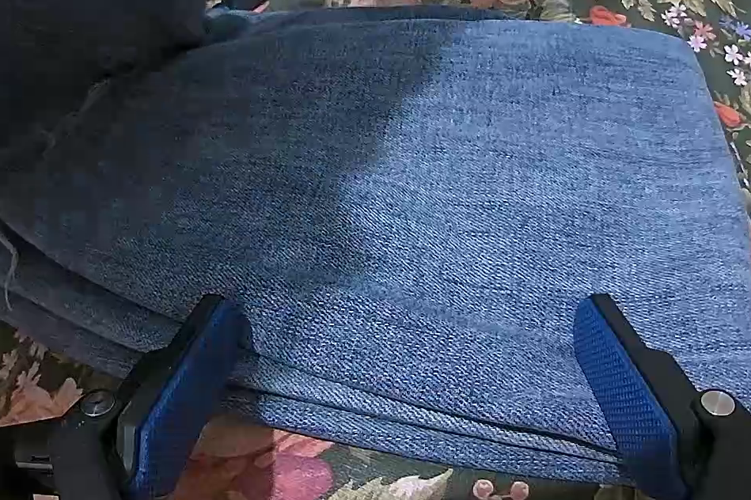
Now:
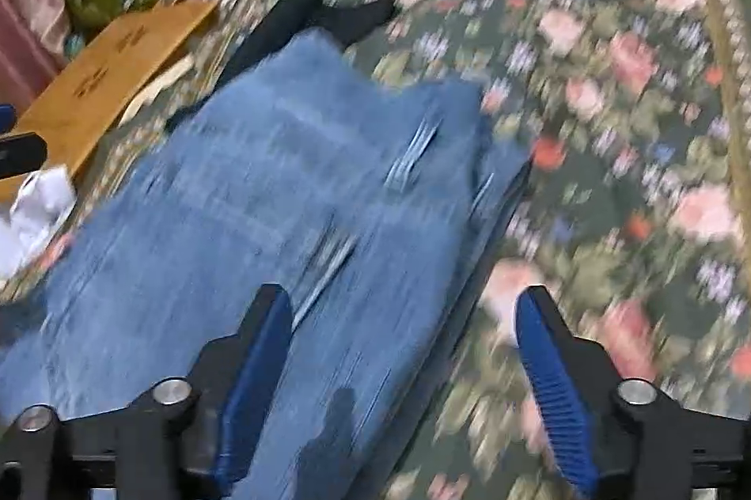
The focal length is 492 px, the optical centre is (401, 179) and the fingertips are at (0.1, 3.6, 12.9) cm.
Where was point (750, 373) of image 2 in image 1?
out of view
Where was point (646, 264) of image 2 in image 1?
[742, 159]
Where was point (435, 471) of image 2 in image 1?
[480, 469]
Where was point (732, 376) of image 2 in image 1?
out of view
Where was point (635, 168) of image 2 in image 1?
[713, 46]
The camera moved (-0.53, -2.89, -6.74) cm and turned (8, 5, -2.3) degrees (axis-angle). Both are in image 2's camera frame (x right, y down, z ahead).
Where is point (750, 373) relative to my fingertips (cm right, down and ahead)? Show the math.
In image 1: out of view, so can't triangulate
Depth ≈ 20.0 cm
Right of the camera ≈ 18.9 cm
Down from the camera ≈ 10.5 cm
From the fingertips = (right, down, depth) − fingertips = (18.9, 10.5, 20.0) − (0.1, 3.6, 12.9) = (18.8, 6.9, 7.1) cm
Between the fingers? no
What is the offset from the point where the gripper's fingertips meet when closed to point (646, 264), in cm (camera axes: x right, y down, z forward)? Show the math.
In image 1: (742, 159)
Lens distortion: too large to triangulate
Depth ≈ 28.4 cm
Right of the camera ≈ 15.7 cm
Down from the camera ≈ 5.4 cm
From the fingertips = (right, down, depth) − fingertips = (15.7, 5.4, 28.4) − (0.1, 3.6, 12.9) = (15.6, 1.8, 15.5) cm
Between the fingers? no
